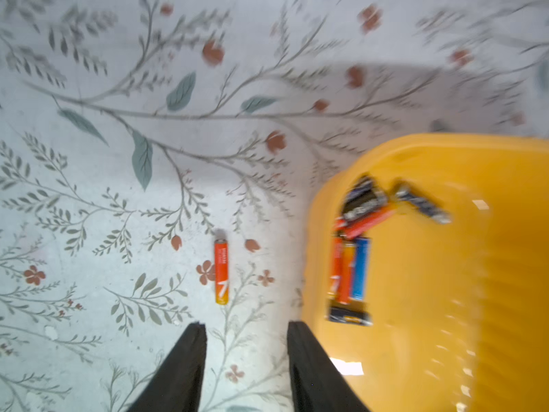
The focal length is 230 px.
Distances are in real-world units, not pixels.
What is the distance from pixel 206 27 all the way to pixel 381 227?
0.595ft

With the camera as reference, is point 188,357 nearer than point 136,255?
Yes

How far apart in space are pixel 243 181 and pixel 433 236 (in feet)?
0.466

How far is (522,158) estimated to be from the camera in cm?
13.0

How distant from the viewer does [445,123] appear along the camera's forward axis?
7.01 inches

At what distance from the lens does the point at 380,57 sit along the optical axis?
0.171 metres

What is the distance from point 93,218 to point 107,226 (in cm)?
1.1

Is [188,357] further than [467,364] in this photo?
No

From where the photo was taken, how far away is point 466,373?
188mm

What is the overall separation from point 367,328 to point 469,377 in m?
0.088

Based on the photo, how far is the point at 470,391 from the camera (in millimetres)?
190

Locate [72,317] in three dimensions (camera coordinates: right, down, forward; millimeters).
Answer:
(-151, 78, 159)

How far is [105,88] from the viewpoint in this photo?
150mm

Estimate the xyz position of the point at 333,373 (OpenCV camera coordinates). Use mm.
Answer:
(16, 44, 67)

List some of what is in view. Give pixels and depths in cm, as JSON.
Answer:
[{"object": "desk", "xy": [82, 178], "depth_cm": 15.3}, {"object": "orange battery", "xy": [221, 272], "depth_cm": 16.4}]

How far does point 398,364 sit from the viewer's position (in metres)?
0.181

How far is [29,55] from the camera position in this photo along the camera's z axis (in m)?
0.142

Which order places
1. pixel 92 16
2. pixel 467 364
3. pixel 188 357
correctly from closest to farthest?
pixel 188 357 → pixel 92 16 → pixel 467 364
